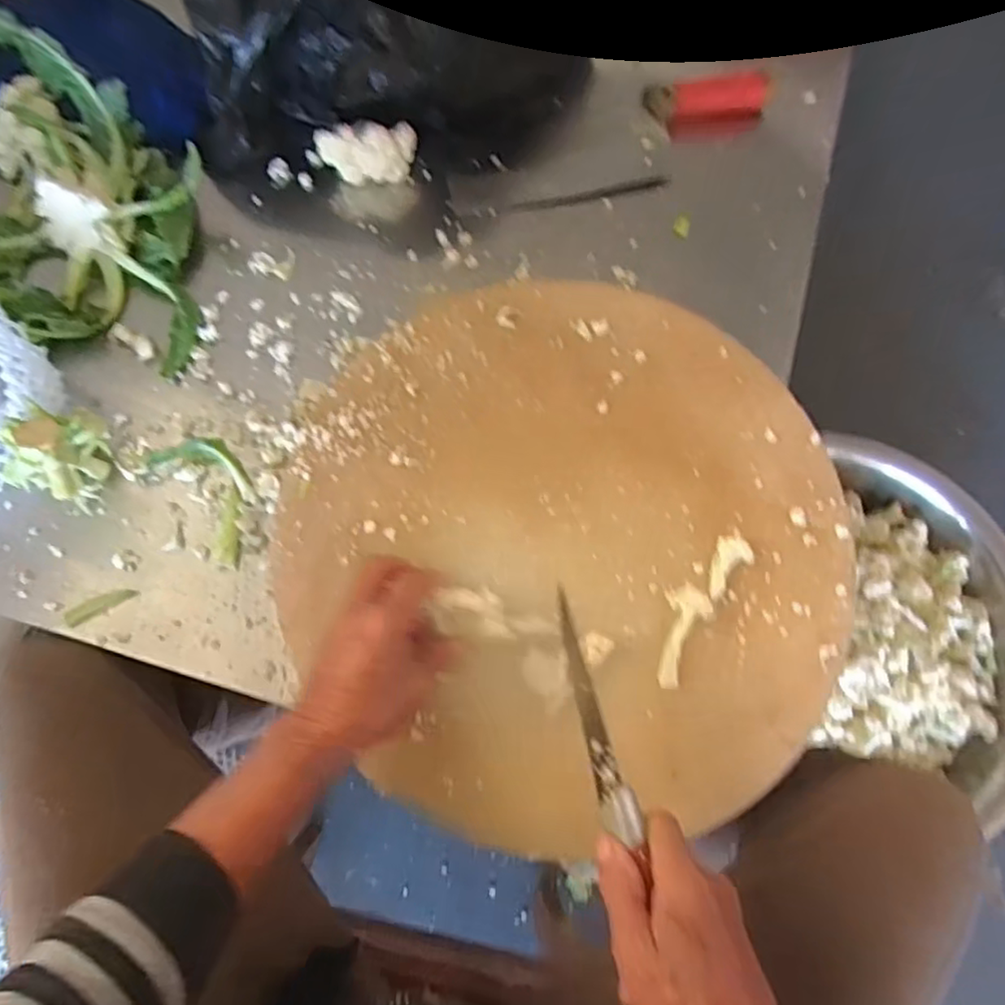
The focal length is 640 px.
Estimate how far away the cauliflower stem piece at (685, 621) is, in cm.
45.3
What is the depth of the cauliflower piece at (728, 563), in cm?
46.5
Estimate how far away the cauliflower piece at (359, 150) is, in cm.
55.9
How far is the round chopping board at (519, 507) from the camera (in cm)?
46.9
